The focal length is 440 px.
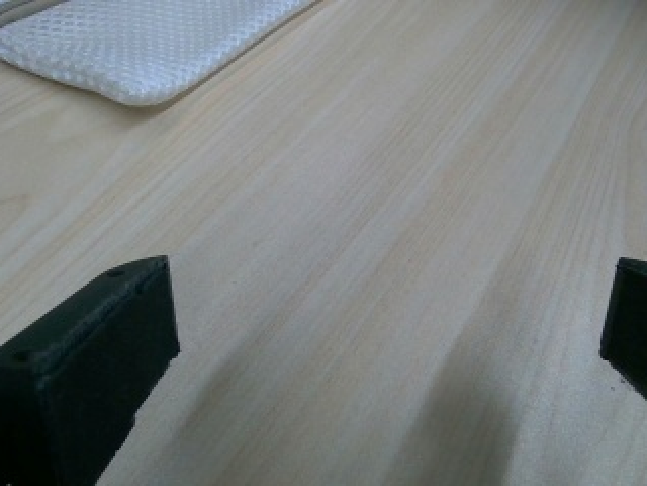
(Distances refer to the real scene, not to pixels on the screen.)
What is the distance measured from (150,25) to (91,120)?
5.4 centimetres

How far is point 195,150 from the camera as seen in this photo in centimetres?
15.1

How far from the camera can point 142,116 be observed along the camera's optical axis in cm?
15.8

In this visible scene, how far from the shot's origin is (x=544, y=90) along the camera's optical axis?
17.5 centimetres

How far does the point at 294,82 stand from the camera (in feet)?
0.56

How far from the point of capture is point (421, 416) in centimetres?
11.1

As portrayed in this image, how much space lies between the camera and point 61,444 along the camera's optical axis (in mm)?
58

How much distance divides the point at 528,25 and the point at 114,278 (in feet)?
0.68

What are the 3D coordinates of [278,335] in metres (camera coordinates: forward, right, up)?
(0.120, -0.012, -0.025)

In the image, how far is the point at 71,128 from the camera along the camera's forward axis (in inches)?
6.05

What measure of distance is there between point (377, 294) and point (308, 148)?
0.06m

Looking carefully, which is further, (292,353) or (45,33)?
(45,33)

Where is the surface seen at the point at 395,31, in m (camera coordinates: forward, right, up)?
(0.190, 0.032, 0.092)

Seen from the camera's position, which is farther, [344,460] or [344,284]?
[344,284]

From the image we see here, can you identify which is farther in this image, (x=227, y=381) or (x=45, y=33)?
(x=45, y=33)

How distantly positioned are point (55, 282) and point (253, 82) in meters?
0.10

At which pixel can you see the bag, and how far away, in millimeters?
(124, 51), 167 millimeters

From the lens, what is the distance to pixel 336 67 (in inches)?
6.92
